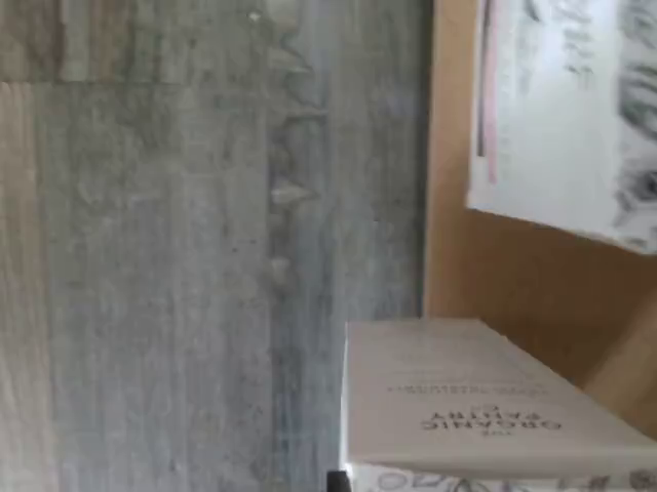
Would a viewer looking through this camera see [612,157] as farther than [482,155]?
No

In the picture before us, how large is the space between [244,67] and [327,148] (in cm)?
7.0

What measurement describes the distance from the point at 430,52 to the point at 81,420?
0.325 m

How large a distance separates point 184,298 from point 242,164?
94 millimetres

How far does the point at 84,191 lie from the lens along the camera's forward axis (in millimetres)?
390

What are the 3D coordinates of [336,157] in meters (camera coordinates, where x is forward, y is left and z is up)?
(0.388, 0.001, 0.063)

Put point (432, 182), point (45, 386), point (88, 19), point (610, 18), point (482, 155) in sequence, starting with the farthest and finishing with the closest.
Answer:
point (45, 386), point (88, 19), point (432, 182), point (482, 155), point (610, 18)

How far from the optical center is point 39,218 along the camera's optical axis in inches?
15.46

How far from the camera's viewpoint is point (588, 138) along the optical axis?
15.2cm

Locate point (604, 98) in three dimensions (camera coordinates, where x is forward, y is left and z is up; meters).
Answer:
(0.142, -0.061, 0.036)

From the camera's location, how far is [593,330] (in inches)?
12.89

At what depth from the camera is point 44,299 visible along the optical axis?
0.399 meters

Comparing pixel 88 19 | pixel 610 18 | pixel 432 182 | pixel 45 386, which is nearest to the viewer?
pixel 610 18

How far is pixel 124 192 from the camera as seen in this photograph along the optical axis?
390 mm

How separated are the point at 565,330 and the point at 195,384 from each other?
0.232 m

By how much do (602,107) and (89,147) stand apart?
1.071 feet

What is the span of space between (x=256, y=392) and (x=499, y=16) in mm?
272

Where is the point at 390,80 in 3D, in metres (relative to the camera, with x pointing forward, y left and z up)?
(0.382, -0.033, 0.109)

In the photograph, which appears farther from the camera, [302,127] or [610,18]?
[302,127]

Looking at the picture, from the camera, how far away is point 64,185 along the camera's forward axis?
0.390 meters

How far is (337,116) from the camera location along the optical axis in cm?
38.5

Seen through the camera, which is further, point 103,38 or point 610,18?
point 103,38

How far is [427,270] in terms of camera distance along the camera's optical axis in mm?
328
